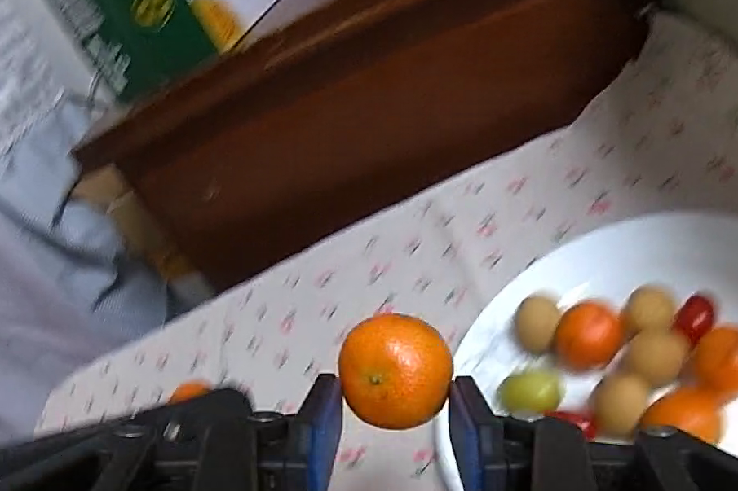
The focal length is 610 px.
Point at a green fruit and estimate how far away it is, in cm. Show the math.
Location: (537, 388)
Endpoints: (498, 391), (563, 391)
Size in the image = 563 - 498 = 65 px
Actual size ≈ 3.0 cm
Distance from the camera = focal length · actual size / size in the image = 610 · 3.0 / 65 = 28.2 cm
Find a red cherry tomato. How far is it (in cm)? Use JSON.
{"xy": [696, 318], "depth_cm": 25.0}
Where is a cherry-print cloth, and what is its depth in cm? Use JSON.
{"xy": [700, 142], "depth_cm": 32.2}
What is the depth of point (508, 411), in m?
0.273
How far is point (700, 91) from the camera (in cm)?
31.8
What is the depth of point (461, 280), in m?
0.375
